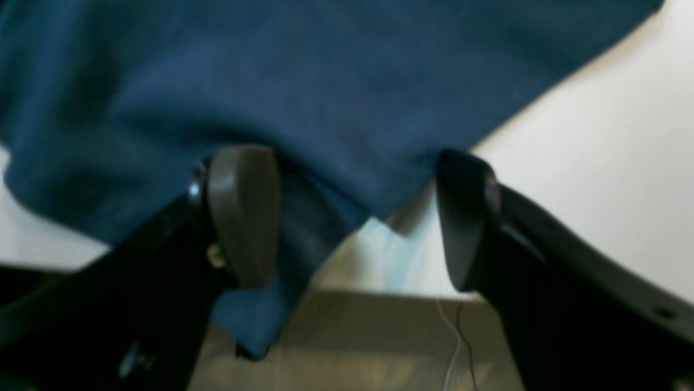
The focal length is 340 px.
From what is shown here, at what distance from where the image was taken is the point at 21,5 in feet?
0.362

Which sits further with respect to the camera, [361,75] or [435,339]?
[435,339]

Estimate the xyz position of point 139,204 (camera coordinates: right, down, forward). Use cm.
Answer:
(-7.1, 0.3, 11.7)

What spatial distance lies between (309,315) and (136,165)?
0.832 m

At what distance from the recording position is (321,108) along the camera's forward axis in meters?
0.110

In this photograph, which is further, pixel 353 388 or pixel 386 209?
pixel 353 388

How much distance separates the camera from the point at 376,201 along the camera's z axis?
4.29 inches

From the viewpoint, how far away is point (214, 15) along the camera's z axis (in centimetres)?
10.9

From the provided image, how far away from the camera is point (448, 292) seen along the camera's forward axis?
4.67 inches

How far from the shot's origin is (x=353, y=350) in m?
0.894

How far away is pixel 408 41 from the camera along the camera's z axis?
10.8cm

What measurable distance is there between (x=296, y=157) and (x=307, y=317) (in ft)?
2.766

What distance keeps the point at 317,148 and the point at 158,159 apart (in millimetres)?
56

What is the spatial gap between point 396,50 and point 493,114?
0.038 meters

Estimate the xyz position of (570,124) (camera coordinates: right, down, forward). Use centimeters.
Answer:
(7.4, -2.3, 10.9)

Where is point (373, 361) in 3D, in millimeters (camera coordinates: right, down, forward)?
(73, 448, 898)

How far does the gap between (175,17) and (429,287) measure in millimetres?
124

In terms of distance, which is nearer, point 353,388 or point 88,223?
point 88,223

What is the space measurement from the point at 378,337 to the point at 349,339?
77mm

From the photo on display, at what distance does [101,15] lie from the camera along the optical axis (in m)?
0.107

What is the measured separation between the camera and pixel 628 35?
10.5 centimetres
